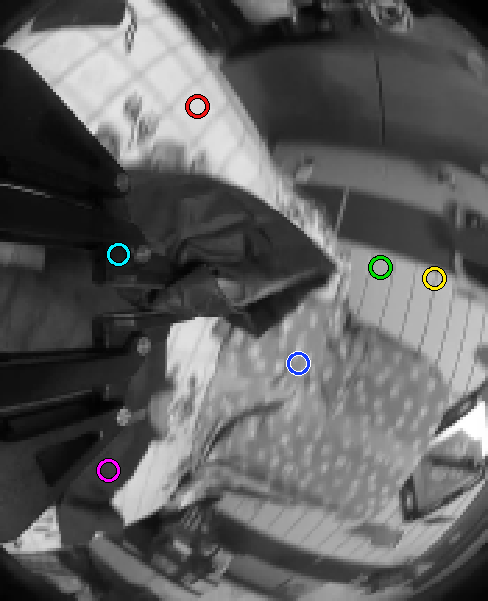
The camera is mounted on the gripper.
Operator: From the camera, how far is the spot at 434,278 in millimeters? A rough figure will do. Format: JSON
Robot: {"answer_mm": 846}
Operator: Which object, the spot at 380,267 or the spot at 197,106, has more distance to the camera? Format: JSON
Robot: {"answer": "spot at 380,267"}
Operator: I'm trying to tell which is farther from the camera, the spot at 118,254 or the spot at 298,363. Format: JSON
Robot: {"answer": "spot at 298,363"}
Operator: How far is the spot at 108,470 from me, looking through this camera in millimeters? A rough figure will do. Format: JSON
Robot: {"answer_mm": 363}
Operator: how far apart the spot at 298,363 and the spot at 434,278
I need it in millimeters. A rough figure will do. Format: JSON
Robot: {"answer_mm": 826}
